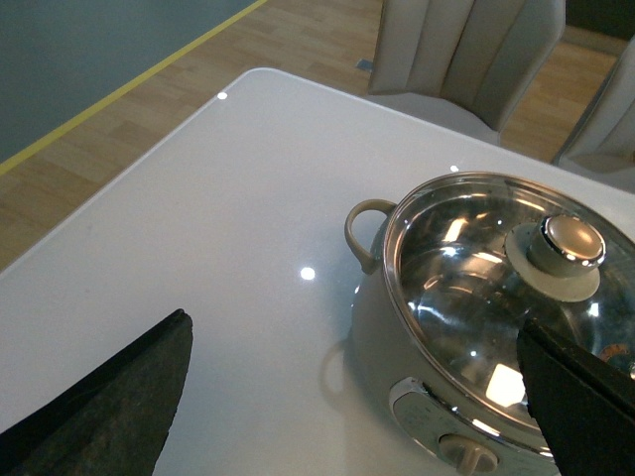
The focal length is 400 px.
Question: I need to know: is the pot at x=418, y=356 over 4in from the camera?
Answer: yes

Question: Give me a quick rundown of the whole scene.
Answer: A shiny metal pot-like cooker with a lid, a loop handle and a front knob sits on a glossy white table. Light grey-beige chairs stand on a wood-look floor behind it, with a grey-green floor area edged by a yellow stripe at upper left. Two dark gripper fingers come in from the bottom corners.

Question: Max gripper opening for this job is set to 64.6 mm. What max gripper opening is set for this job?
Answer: The max gripper opening is set to 64.6 mm.

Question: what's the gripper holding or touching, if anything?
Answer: The gripper doesn't appear to be holding anything; its right finger overlaps the metal lid in view, but contact isn't clear.

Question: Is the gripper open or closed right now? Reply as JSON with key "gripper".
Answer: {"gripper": "open"}

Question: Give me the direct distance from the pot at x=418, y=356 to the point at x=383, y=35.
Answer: 45.5in

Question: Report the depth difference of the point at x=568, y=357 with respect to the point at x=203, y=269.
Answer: -15.0in

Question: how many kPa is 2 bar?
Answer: 2 bar is 200 kPa.

